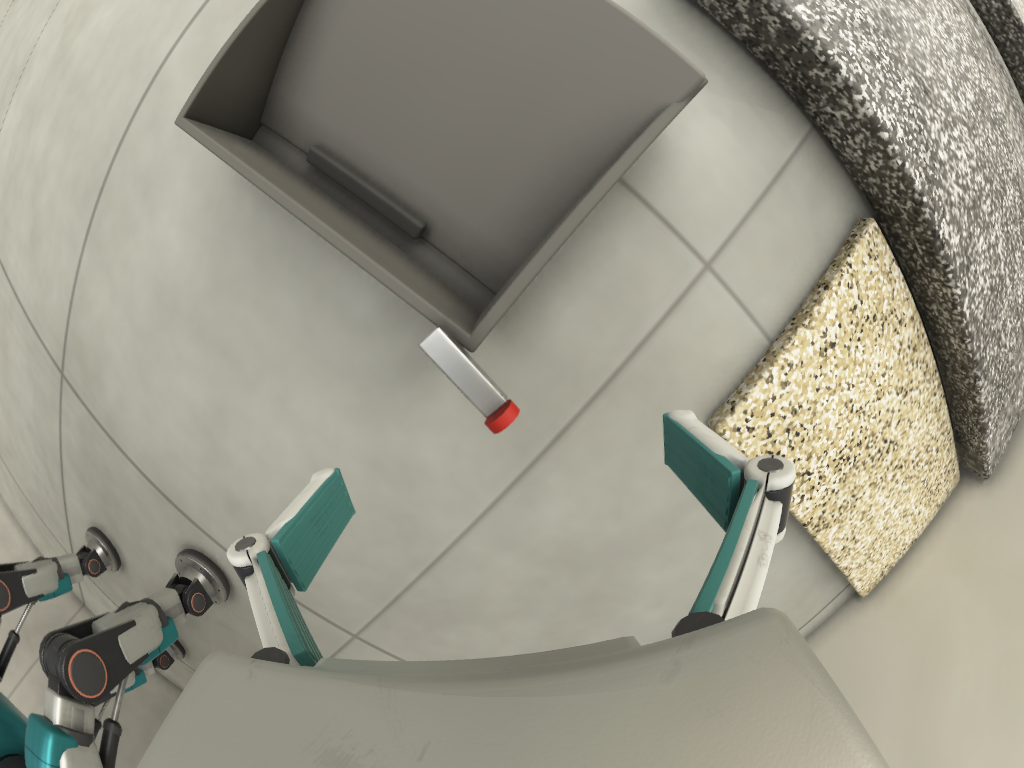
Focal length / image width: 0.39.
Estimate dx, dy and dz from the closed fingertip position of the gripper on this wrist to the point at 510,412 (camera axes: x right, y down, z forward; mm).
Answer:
(4, -22, 40)

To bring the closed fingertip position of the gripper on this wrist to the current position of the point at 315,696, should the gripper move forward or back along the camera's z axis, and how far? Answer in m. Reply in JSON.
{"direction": "back", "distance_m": 0.130}

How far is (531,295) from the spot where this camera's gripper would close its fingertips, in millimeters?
175

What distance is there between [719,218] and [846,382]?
214mm

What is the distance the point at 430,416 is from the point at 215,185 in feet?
1.004

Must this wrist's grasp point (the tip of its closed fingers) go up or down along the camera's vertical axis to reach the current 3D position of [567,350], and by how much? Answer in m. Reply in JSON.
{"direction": "up", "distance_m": 0.064}

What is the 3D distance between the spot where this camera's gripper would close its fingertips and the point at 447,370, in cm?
6.6

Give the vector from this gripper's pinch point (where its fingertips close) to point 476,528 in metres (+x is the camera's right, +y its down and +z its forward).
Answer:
(-0.030, 0.106, 0.206)

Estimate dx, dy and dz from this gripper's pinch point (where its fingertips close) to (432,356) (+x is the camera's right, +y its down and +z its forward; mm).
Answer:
(-37, -51, 38)

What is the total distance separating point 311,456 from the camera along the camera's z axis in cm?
35.1

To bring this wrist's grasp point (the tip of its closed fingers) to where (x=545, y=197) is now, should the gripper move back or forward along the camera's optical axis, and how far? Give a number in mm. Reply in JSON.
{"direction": "forward", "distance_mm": 67}

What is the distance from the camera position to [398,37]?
7.22 inches

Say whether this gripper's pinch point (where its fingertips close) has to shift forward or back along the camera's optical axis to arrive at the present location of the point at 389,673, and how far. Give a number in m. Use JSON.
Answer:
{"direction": "back", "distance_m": 0.124}

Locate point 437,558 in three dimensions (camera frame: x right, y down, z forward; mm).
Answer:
(-78, 184, 388)

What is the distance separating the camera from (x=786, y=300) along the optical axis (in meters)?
0.304

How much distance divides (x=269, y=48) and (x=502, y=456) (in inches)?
15.62

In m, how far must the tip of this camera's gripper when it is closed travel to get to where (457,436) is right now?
0.180

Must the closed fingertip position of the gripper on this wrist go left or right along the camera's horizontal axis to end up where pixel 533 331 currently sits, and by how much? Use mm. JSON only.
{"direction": "right", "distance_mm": 22}

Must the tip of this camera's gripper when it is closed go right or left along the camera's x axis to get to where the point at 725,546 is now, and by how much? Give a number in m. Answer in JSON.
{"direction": "right", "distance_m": 0.054}

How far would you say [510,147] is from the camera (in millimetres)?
220
